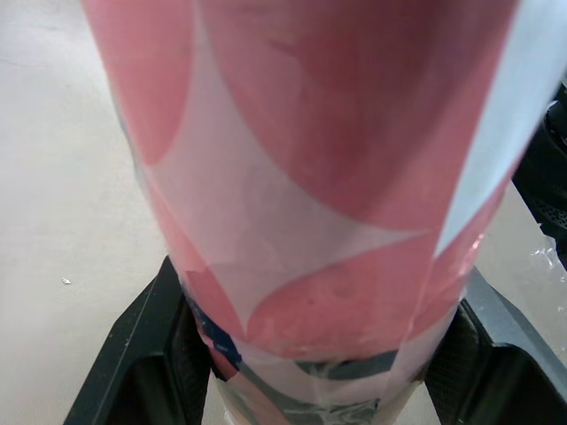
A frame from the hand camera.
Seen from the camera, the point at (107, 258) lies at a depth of 11.3 centimeters.
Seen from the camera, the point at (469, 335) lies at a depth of 6.1 centimeters.
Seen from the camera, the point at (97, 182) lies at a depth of 12.7 centimeters.
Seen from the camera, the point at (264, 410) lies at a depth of 6.5 centimeters.
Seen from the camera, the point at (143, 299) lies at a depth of 6.6 centimeters.
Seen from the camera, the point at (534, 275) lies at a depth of 13.7 centimeters.
